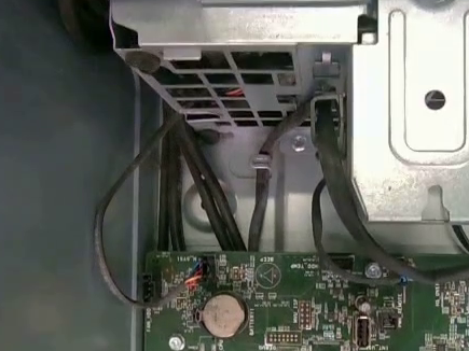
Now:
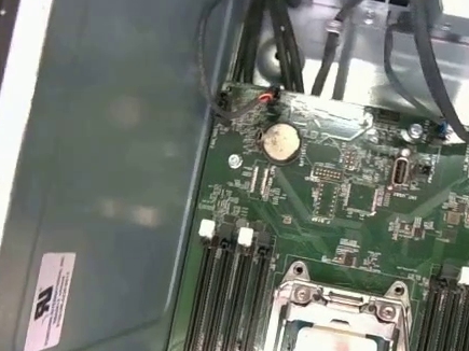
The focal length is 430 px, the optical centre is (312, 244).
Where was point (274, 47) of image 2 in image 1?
[198, 197]
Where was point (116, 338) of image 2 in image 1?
out of view
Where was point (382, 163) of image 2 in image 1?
[342, 315]
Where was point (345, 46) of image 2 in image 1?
[278, 179]
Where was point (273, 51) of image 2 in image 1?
[198, 200]
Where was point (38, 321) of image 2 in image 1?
out of view
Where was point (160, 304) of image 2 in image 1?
out of view
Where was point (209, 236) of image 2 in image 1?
out of view
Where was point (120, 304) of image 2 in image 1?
out of view
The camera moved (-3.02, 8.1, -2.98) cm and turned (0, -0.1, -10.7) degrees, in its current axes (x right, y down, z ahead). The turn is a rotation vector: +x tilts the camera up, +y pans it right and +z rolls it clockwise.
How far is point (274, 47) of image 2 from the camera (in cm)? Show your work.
In image 1: (198, 197)
Lens distortion: small
With the camera's turn undone = (198, 197) rotated by (0, 0.1, 10.7) degrees = (209, 177)
Disparity in y = 177 − 47 = 130 px
Pixels from centre = 177 − 244 = -67 px
Depth = (focal length × move down − pixels from centre × move ahead) / disparity = (430 × 8.1 − (-67) × (-2.98)) / 130 = (3483 − 199.66) / 130 = 3283.34 / 130 = 25.3 cm
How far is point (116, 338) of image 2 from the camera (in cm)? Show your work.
In image 1: out of view, so can't triangulate
Estimated depth ≈ 17.7 cm
